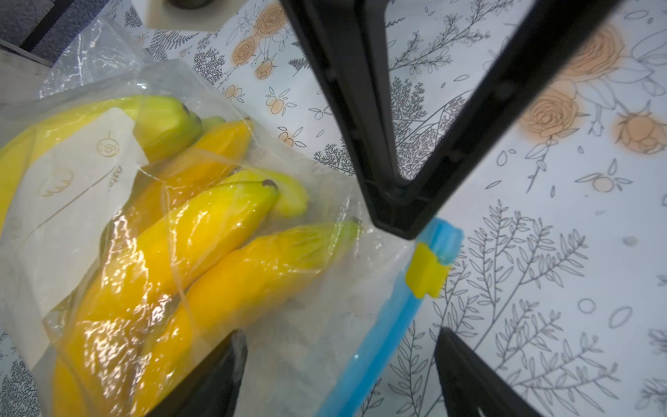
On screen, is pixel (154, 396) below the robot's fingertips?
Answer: Yes.
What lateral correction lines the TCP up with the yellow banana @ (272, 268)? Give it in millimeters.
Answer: Left by 32 mm.
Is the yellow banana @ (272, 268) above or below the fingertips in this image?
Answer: Above.
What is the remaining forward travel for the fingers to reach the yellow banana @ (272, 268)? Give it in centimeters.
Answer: Approximately 3 cm.
